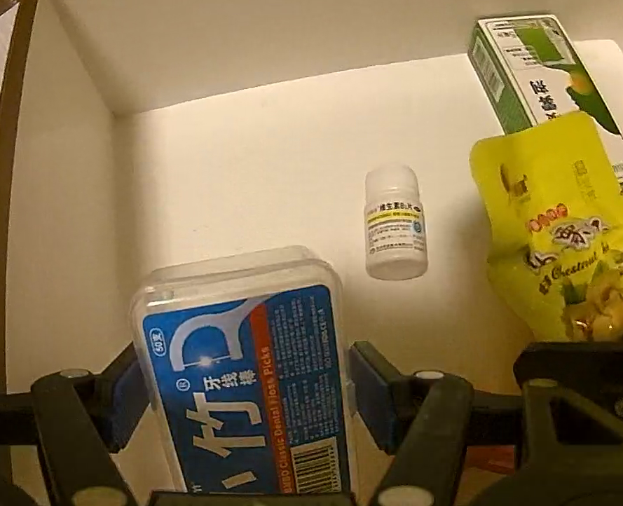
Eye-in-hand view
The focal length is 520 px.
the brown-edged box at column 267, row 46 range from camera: 10.2 inches
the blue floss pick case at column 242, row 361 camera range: 5.1 inches
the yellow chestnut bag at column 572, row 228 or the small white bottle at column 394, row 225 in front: The yellow chestnut bag
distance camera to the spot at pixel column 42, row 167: 6.6 inches
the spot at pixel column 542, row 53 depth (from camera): 10.1 inches
